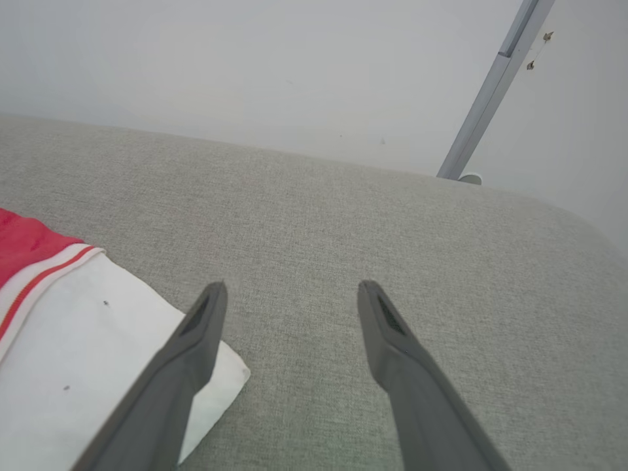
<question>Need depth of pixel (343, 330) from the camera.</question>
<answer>192 mm</answer>
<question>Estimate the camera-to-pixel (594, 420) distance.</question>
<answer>190 mm</answer>
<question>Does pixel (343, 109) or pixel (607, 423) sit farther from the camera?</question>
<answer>pixel (343, 109)</answer>
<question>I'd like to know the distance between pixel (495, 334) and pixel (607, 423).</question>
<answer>73 mm</answer>
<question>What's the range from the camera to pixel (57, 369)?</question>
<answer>135 mm</answer>
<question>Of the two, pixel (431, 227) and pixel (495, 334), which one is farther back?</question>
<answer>pixel (431, 227)</answer>
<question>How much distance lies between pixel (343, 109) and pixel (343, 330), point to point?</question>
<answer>367 mm</answer>
